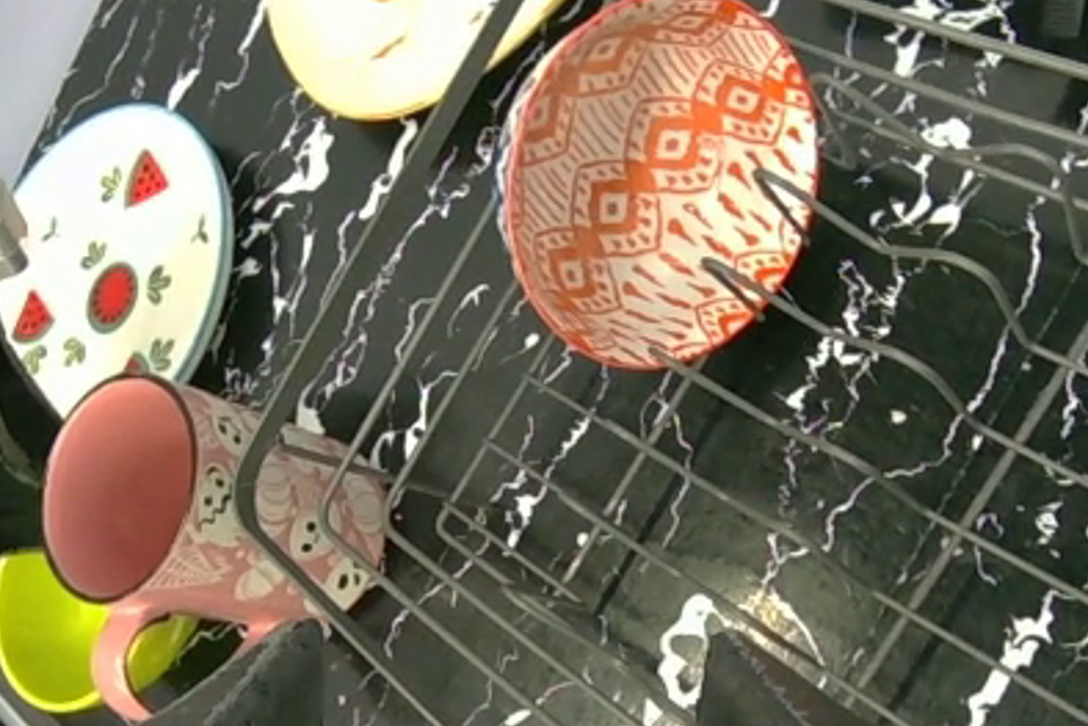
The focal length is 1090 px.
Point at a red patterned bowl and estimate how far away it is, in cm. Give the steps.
Position in the image: (658, 111)
Opposite edges: (506, 178), (816, 178)
Size in the image = 816 − 506 = 310 px
Actual size ≈ 10.5 cm
Distance from the camera = focal length × actual size / size in the image = 1090 × 10.5 / 310 = 36.9 cm
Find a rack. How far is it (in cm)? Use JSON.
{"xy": [1034, 473], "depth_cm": 34.8}
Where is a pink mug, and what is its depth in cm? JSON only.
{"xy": [144, 534], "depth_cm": 39.9}
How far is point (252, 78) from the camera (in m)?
0.578
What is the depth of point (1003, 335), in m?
0.360
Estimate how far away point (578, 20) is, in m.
0.474
